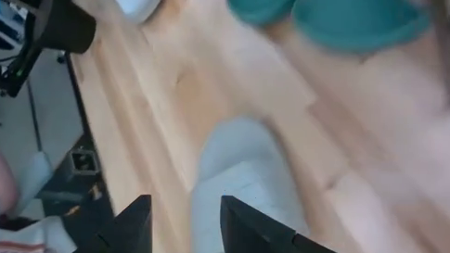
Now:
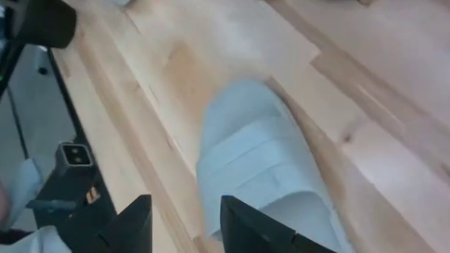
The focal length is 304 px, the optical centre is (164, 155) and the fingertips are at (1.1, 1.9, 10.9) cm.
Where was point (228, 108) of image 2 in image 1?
[226, 142]
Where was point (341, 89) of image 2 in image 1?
[332, 137]
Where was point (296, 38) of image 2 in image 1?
[296, 82]
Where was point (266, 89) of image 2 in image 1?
[262, 128]
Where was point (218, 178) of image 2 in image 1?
[210, 210]
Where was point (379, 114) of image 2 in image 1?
[361, 165]
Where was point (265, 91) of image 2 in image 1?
[261, 130]
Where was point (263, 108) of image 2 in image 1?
[257, 148]
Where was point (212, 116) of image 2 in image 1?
[211, 145]
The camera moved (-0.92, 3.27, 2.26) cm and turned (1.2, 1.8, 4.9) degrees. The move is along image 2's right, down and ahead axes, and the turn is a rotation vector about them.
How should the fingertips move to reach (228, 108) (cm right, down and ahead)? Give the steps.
Match in image 1: (226, 142)
Lens distortion: small
With the camera's turn undone = (226, 142) rotated by (-1.2, -1.8, -4.9) degrees = (215, 144)
Shift in y = 144 − 108 = 36 px
Pixels from centre = 144 − 155 = -11 px
Depth = (focal length × move down − pixels from centre × move ahead) ÷ shift = (304 × 3.27 − (-11) × 2.26) ÷ 36 = (994.08 − (-24.86)) ÷ 36 = 1018.94 ÷ 36 = 28.3 cm
Right of the camera = (x − centre x) × depth ÷ focal length = (228 − 164) × 28.3 ÷ 304 = 6.0 cm
Down from the camera = (y − centre y) × depth ÷ focal length = (108 − 155) × 28.3 ÷ 304 = -4.4 cm
Offset = (right, down, depth) − fingertips = (6.0, -4.4, 28.3) − (1.1, 1.9, 10.9) = (4.9, -6.3, 17.4) cm
Would the fingertips close on that exact spot? no
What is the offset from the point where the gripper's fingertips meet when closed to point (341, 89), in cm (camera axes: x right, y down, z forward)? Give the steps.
Match in image 1: (332, 137)
Lens distortion: small
With the camera's turn undone = (332, 137) rotated by (-1.2, -1.8, -4.9) degrees = (318, 130)
Shift in y = 130 − 89 = 41 px
Pixels from centre = 130 − 155 = -25 px
Depth = (focal length × move down − pixels from centre × move ahead) ÷ shift = (304 × 3.27 − (-25) × 2.26) ÷ 41 = (994.08 − (-56.5)) ÷ 41 = 1050.58 ÷ 41 = 25.6 cm
Right of the camera ≈ 15.2 cm
Down from the camera ≈ -5.6 cm
Offset = (right, down, depth) − fingertips = (15.2, -5.6, 25.6) − (1.1, 1.9, 10.9) = (14.1, -7.5, 14.7) cm
Would the fingertips close on that exact spot? no
